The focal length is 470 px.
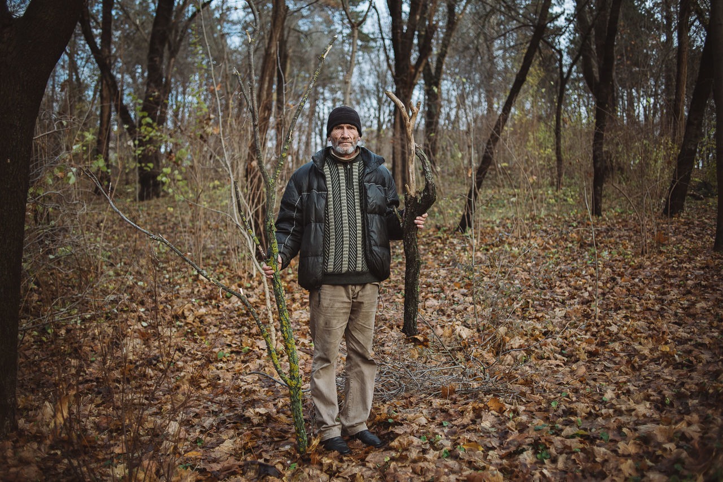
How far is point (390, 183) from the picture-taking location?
3133 mm

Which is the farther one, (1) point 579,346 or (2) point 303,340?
(2) point 303,340

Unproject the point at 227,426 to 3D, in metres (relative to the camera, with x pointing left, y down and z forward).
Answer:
(0.95, 1.31, 3.31)

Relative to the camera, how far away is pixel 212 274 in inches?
283

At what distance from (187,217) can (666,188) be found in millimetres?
8067

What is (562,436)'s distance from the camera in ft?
8.87

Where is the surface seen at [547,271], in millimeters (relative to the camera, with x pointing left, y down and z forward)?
(-2621, 433, 6574)

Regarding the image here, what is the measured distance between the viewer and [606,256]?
7.04m

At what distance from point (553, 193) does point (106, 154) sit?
32.0 ft

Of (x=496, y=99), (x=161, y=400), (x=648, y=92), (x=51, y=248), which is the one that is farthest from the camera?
(x=496, y=99)

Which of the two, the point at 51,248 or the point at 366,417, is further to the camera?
the point at 51,248

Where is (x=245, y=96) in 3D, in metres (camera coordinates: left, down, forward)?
(0.69, -0.86, 2.77)

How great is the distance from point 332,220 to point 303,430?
128 cm

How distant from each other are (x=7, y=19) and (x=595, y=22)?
11.7m

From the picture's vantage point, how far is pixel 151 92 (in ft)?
35.1

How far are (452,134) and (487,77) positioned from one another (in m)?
5.02

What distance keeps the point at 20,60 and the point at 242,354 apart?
10.4 feet

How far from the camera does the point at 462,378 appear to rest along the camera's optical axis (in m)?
3.69

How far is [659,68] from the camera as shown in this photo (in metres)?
11.7

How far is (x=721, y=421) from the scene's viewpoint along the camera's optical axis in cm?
231

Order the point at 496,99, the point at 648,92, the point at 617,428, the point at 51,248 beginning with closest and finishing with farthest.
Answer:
the point at 617,428 → the point at 51,248 → the point at 648,92 → the point at 496,99

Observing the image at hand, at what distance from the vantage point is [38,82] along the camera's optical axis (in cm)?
291

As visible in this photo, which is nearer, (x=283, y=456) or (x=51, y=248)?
(x=283, y=456)
